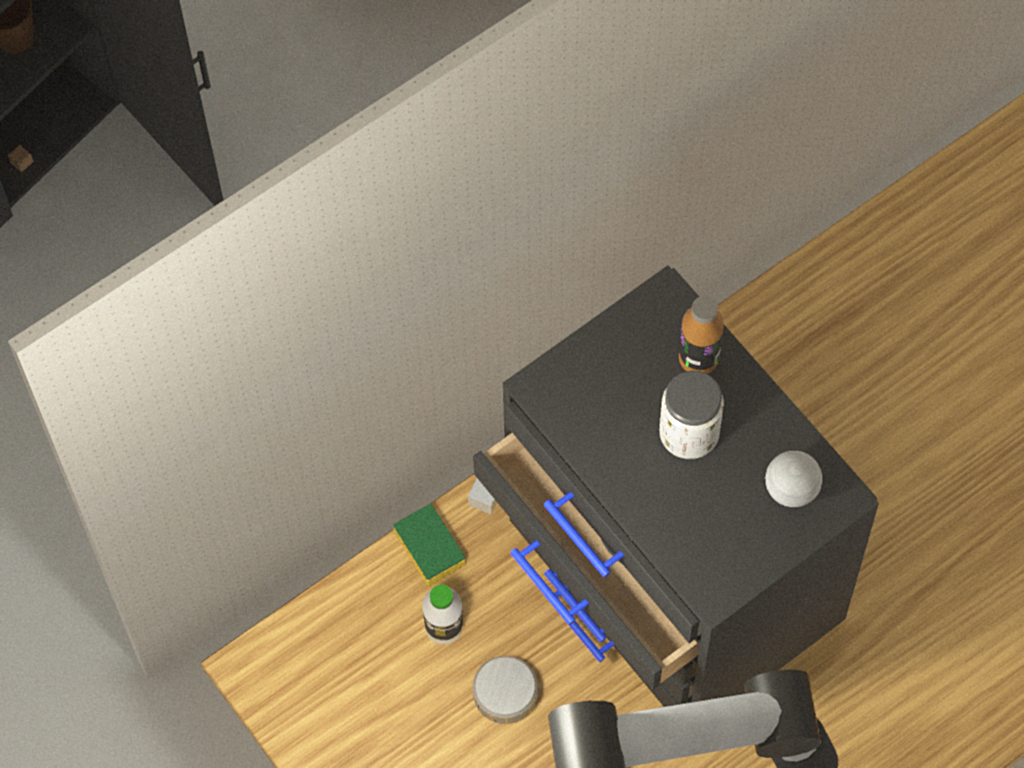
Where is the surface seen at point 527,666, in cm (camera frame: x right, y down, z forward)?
(2.0, 36.9, 384.3)

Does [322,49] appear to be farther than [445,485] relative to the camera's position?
Yes

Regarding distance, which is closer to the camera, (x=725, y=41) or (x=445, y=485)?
(x=725, y=41)

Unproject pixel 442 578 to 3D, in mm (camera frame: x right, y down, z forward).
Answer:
(-93, 260, 3927)

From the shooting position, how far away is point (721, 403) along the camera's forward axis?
136.17 inches

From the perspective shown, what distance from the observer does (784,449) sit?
3.54 m

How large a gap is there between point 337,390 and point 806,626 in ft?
2.68

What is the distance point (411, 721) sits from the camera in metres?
3.85

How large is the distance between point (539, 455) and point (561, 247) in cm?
78.5

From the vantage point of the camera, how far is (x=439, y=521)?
12.891ft

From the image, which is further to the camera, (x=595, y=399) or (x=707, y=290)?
(x=707, y=290)

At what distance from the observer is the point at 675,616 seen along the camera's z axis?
3.50 metres

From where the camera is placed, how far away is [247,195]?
3.56 meters

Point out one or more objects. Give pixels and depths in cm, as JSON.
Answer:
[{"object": "block", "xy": [481, 498], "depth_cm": 393.8}, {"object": "ball", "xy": [793, 478], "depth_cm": 345.4}]

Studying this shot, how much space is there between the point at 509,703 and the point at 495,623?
12.8cm

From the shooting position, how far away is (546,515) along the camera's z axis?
144.93 inches

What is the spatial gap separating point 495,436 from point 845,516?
135.0 centimetres

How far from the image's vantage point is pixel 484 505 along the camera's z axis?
394.4 cm
